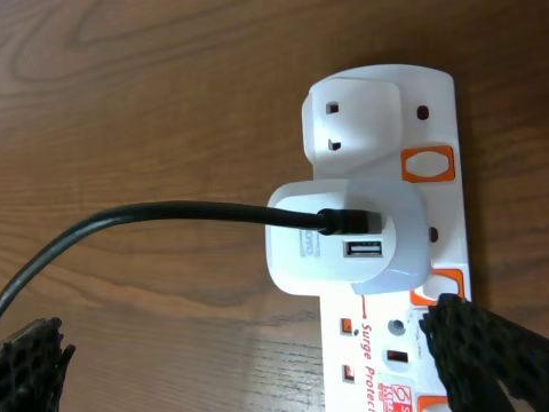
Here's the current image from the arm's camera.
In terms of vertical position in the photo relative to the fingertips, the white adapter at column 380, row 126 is further up.
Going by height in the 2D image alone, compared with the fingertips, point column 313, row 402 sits lower.
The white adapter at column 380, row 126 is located 12.4 cm from the end effector's fingertips.
